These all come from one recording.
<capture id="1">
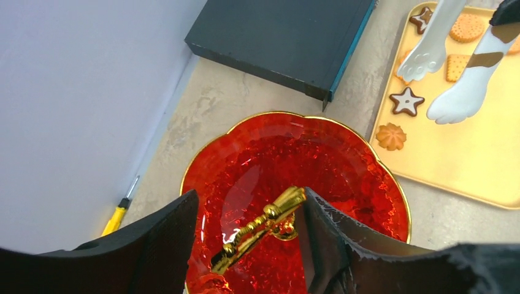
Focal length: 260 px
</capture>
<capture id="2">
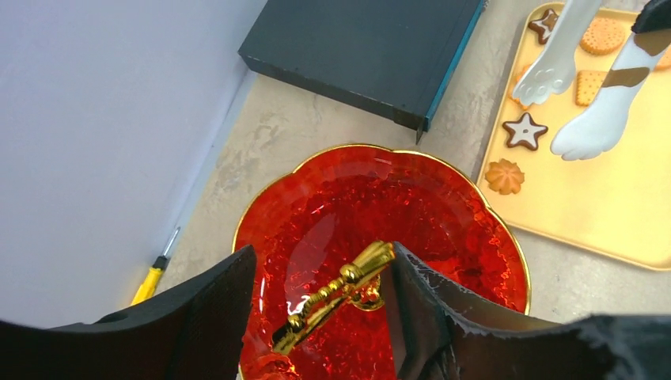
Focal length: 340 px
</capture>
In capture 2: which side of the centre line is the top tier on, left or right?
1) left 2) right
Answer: 2
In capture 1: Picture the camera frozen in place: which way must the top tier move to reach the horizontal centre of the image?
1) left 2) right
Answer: 1
